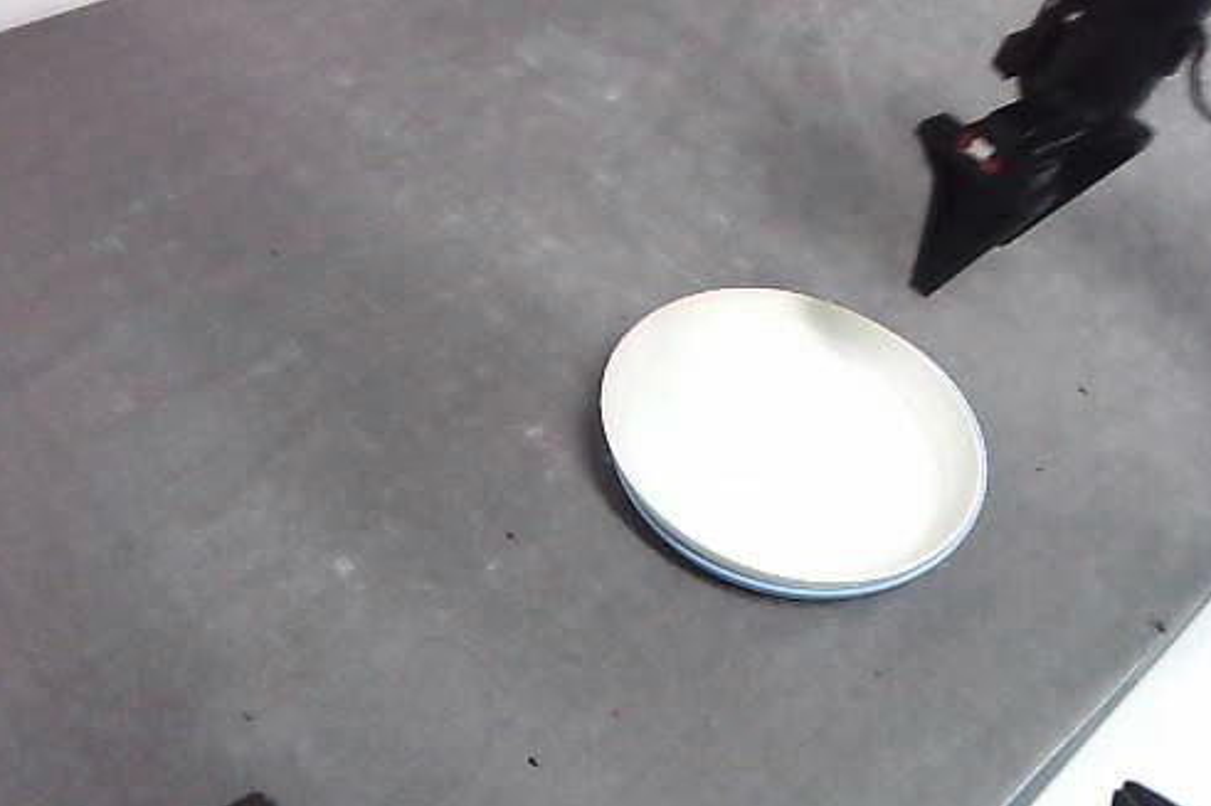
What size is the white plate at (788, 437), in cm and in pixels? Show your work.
Real size ≈ 19.6 cm
Opposite edges: (610, 442), (982, 442)
Size in pixels = 982 − 610 = 372 px
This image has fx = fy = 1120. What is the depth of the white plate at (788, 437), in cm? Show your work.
Depth = focal length × real size / size in pixels = 1120 × 19.6 / 372 = 59.0 cm
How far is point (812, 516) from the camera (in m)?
0.57
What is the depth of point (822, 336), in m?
0.64
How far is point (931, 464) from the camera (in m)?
0.60
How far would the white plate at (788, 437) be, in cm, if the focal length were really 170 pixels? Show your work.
Depth = focal length × real size / size in pixels = 170 × 19.6 / 372 = 9.0 cm
